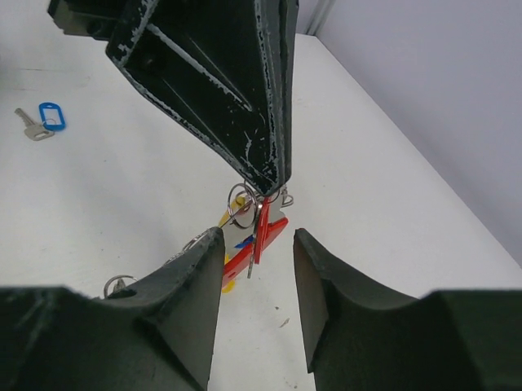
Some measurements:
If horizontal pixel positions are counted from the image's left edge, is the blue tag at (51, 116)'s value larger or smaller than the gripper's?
Smaller

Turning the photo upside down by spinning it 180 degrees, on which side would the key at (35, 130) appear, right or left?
Right

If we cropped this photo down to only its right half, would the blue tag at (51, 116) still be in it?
No

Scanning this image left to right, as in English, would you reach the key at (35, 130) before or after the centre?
Before

